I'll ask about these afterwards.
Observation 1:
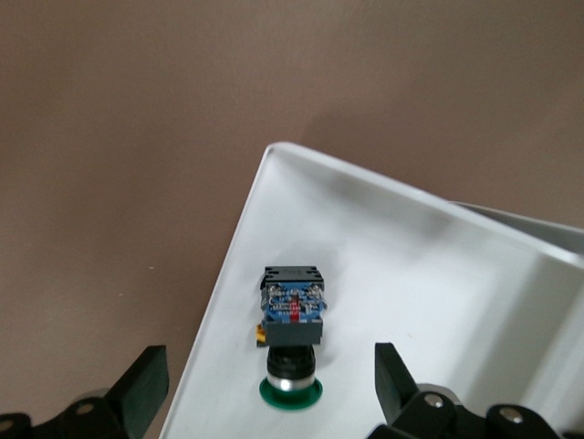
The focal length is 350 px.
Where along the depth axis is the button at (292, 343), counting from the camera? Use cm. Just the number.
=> 23.7
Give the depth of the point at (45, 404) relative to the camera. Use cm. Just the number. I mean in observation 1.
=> 30.3
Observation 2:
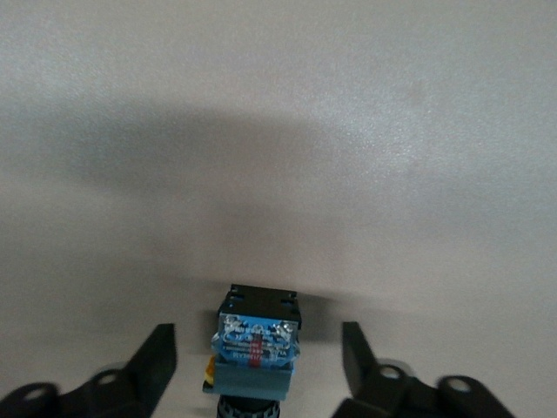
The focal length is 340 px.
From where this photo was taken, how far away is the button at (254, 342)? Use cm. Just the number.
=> 13.6
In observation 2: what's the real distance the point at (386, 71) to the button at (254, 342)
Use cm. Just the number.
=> 12.4
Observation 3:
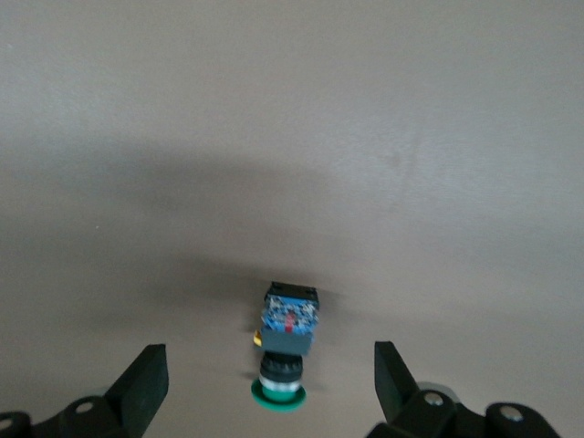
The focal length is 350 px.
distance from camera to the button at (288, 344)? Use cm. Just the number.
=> 22.6
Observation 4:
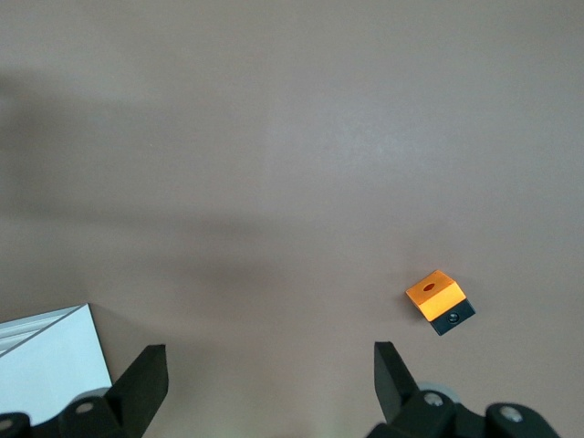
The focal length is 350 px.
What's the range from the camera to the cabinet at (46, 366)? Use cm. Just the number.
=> 52.7
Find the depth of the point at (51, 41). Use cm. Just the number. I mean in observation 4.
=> 59.3
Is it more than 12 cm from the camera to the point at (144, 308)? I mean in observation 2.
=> yes
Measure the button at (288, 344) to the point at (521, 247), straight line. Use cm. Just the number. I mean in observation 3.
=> 17.5
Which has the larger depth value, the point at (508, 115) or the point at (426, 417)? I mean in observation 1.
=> point at (508, 115)
